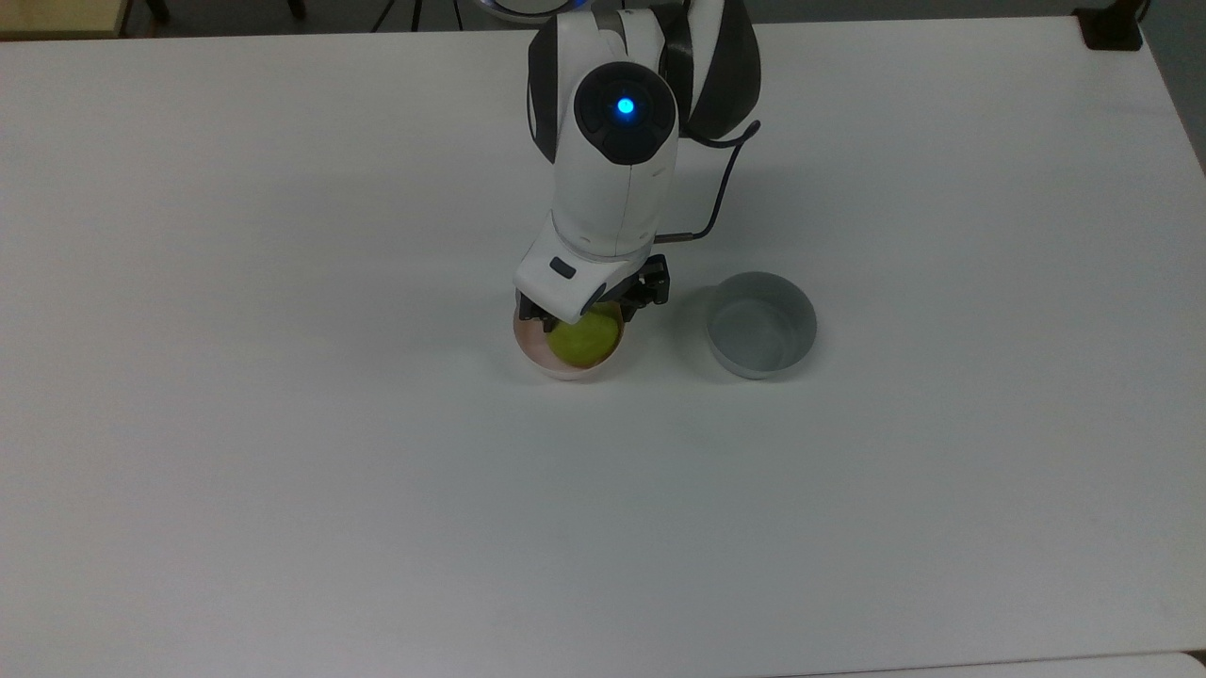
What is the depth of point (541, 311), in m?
0.822
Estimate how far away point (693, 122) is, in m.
0.649
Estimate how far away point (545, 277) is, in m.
0.668
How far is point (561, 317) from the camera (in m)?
0.670
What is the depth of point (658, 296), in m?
0.823
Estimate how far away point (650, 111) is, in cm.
55.5
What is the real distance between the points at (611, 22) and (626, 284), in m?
0.221
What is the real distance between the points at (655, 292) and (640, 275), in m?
0.032
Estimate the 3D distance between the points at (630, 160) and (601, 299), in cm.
21.2
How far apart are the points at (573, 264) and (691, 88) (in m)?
0.161
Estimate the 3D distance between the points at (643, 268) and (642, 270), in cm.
0.3
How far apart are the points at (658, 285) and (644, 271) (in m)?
0.022
